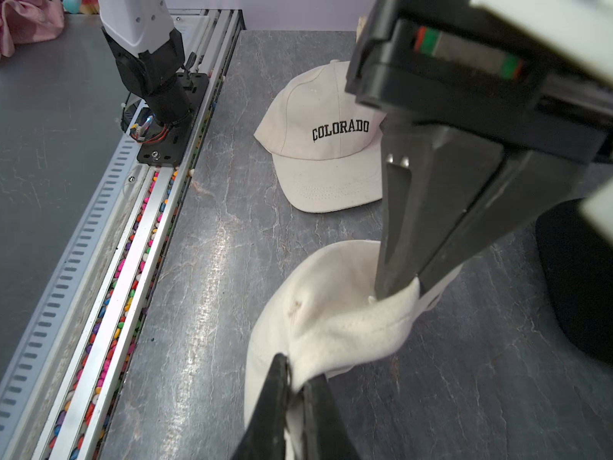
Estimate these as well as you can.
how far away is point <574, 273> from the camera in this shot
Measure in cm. about 30.6cm
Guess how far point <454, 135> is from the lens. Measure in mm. about 73mm
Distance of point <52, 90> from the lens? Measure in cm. about 47.2cm
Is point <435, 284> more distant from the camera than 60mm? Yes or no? yes
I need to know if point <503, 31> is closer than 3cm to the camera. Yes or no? no
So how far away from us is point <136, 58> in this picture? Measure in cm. about 30.6cm
